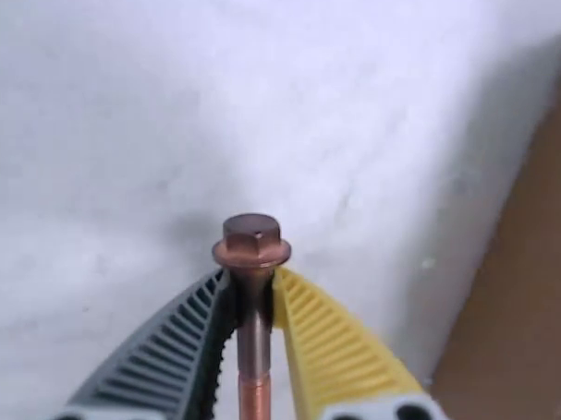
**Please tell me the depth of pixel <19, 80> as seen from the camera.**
Approximately 0.127 metres.

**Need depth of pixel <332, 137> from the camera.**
That's 0.139 metres.

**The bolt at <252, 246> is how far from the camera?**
It's about 0.112 metres away.

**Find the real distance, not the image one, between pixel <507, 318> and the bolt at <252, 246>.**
Best guess: 0.093 metres.

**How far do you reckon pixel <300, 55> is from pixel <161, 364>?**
Somewhere around 0.098 metres.

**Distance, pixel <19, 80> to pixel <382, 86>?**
Looks like 0.113 metres.

